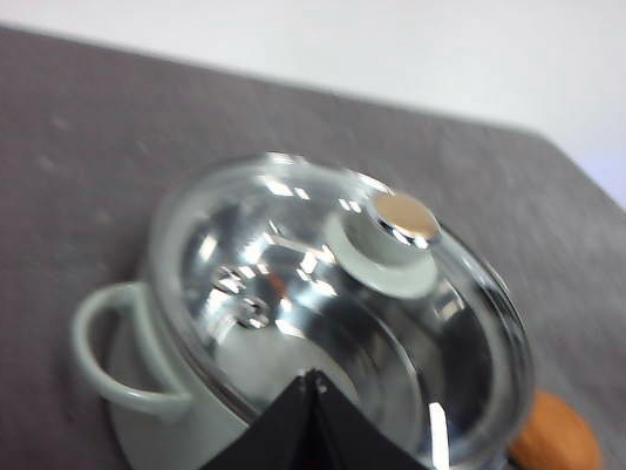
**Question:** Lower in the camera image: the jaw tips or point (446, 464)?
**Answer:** point (446, 464)

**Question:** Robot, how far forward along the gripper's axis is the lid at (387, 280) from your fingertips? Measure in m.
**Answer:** 0.144 m

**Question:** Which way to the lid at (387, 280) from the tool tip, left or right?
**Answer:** right

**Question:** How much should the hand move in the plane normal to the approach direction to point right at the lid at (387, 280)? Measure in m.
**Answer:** 0.040 m right and 0.024 m down

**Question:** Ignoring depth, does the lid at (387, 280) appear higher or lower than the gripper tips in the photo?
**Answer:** higher

